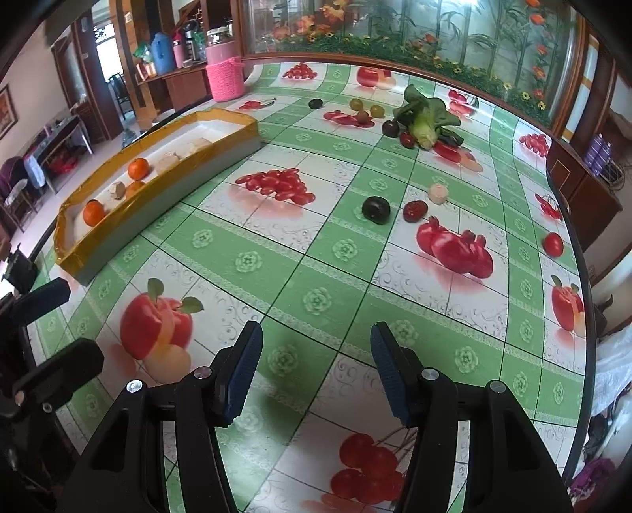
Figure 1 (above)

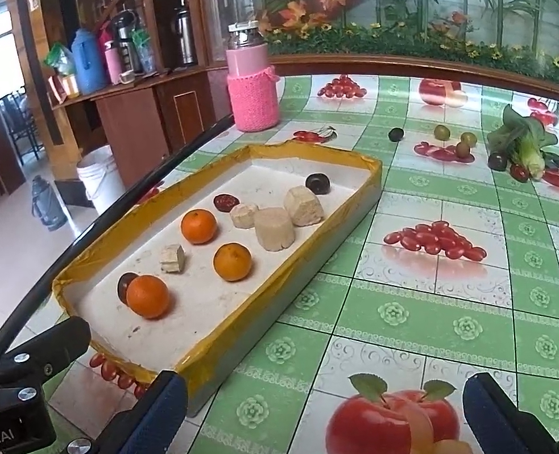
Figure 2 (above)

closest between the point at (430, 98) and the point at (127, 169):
point at (430, 98)
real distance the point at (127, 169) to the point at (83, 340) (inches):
70.0
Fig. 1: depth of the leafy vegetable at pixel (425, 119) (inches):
11.2
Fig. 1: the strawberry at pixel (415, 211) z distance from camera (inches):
8.4
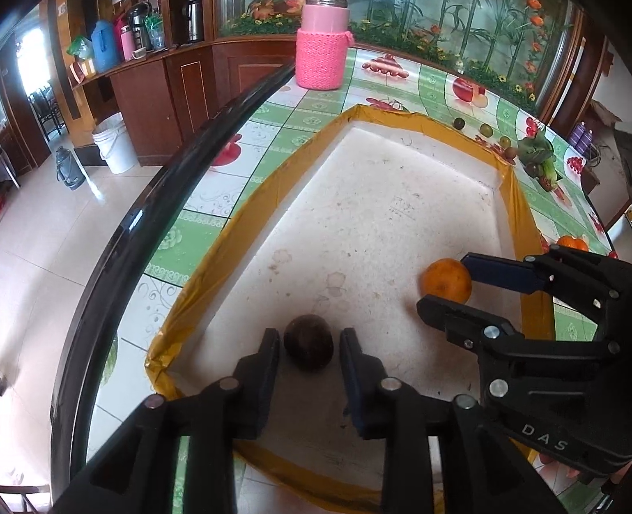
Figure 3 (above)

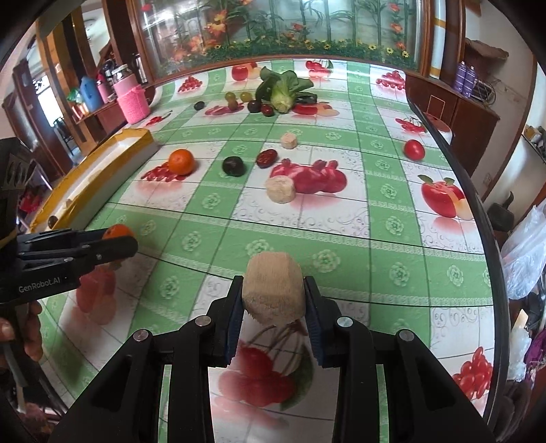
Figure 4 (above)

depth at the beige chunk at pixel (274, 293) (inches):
3.9
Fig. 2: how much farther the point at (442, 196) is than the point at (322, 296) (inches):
3.5
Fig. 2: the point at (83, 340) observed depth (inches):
5.4
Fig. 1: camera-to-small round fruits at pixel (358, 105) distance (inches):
14.2
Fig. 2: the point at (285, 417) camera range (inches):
7.4
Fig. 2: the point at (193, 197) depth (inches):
15.4
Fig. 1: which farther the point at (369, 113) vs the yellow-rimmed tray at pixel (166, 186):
point at (369, 113)
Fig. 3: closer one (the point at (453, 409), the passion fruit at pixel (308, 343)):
point at (453, 409)
